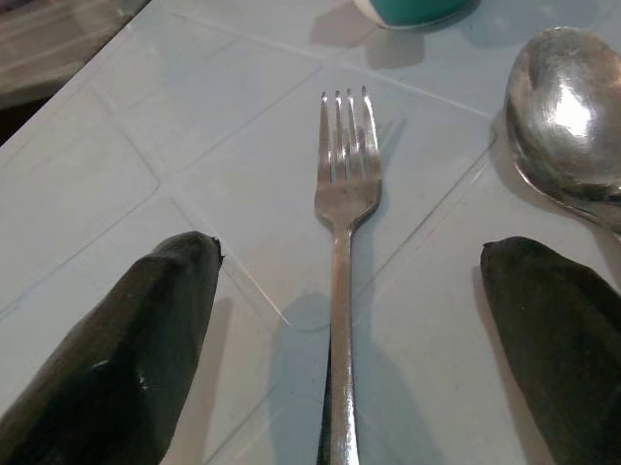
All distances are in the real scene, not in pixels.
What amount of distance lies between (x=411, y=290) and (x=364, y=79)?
0.347 ft

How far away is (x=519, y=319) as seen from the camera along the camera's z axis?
0.278ft

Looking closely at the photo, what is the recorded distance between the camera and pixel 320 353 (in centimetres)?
10.5

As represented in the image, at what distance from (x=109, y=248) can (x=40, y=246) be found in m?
0.04

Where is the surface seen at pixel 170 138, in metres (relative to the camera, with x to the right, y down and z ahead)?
(-0.067, -0.045, 0.190)

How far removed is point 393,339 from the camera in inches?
4.04

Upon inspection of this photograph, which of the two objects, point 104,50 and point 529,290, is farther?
point 104,50

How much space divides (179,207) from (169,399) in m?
0.10

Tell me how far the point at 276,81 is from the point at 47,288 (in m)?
0.13

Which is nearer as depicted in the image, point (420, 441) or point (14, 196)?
point (420, 441)

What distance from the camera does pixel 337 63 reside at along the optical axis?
0.624 feet

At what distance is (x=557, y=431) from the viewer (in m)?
0.07

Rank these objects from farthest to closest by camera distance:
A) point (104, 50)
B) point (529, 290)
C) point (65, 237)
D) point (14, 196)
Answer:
point (104, 50)
point (14, 196)
point (65, 237)
point (529, 290)

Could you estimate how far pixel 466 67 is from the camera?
6.31 inches

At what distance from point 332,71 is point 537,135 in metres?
0.10

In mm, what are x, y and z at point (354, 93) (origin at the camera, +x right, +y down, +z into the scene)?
(19, -60, 171)

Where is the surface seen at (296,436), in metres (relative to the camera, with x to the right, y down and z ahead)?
(-0.003, 0.047, 0.093)

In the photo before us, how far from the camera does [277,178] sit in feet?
0.50

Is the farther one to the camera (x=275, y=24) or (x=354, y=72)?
(x=275, y=24)

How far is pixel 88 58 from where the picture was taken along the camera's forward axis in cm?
32.1

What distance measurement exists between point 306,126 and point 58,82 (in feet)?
0.80

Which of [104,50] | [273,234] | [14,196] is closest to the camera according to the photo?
[273,234]

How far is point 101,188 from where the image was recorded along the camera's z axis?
0.587ft
